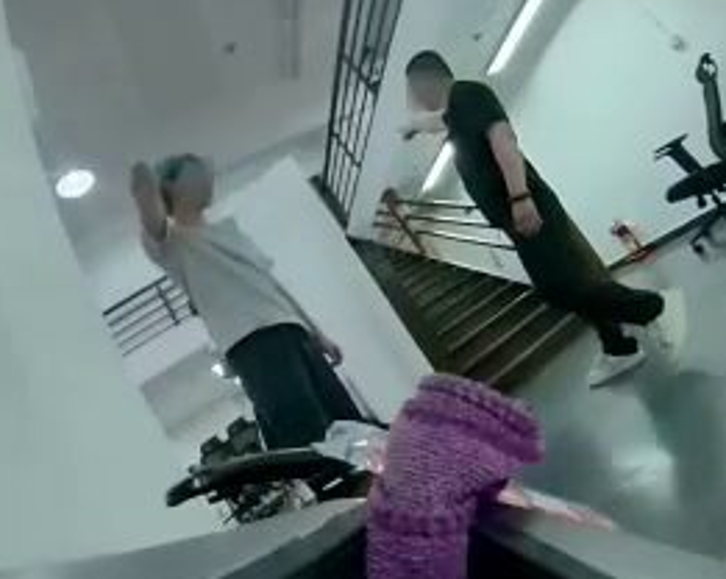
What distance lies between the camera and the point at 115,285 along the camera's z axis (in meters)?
5.54

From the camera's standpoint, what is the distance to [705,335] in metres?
1.21

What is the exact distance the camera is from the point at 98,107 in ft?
15.18

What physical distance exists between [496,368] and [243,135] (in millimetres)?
5556

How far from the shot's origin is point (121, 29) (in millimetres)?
3974

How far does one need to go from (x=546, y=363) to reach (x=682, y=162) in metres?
1.58

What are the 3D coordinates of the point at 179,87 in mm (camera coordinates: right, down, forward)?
(-2477, -2633, 5156)

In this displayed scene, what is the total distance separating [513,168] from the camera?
4.447 ft

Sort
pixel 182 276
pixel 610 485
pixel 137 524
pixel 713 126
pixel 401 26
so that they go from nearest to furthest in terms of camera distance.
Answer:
pixel 137 524 < pixel 610 485 < pixel 182 276 < pixel 713 126 < pixel 401 26

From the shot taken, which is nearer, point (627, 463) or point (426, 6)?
point (627, 463)

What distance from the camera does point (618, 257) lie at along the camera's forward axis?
350.7 cm

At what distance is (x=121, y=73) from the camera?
4.46 metres

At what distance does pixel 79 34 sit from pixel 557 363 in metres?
5.42

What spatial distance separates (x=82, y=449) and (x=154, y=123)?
6184 millimetres

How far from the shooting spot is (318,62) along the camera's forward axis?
6.25 m

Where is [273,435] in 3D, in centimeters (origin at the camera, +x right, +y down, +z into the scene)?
(-26.5, 42.3, 119.5)

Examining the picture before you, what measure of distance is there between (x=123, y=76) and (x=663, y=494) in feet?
19.61

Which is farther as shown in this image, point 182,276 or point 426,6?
point 426,6

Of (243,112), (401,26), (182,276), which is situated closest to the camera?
(182,276)

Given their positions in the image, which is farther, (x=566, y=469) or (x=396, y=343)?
(x=396, y=343)

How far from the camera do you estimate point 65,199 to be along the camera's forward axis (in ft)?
17.28

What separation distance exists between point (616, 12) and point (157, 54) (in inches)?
192.00

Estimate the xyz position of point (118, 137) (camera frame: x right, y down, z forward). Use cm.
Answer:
(-328.9, -198.4, 516.0)
